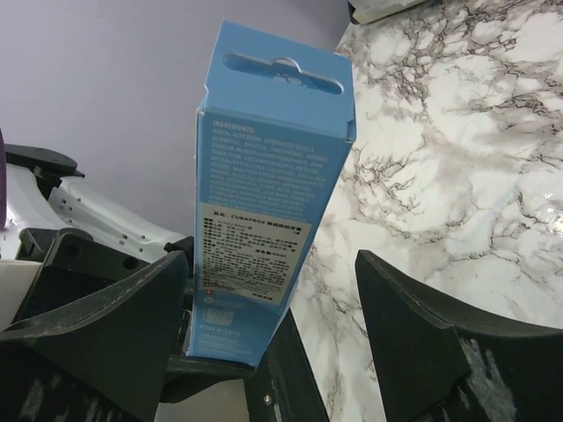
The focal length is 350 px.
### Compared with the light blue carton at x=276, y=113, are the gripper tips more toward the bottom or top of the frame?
Bottom.

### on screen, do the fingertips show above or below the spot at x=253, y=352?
Above.

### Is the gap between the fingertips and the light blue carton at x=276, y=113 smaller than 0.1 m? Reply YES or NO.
YES.

